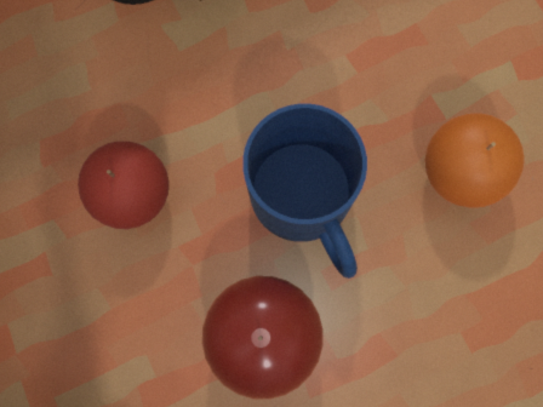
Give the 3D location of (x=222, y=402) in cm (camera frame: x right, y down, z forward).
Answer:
(-3.5, 14.2, 41.9)

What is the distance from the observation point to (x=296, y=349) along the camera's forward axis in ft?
1.177

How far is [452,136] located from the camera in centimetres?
39.8

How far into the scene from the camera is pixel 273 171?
17.59 inches

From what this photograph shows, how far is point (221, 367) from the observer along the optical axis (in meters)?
0.364

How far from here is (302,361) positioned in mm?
362

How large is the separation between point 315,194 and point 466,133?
0.115 m

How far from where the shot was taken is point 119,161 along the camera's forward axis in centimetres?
39.6

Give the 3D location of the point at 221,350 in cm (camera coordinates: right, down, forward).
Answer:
(-3.1, 9.0, 36.1)

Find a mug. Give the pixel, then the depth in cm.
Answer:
(307,177), 44.5 cm

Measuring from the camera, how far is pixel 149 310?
0.432m

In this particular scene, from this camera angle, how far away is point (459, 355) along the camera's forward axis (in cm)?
42.2
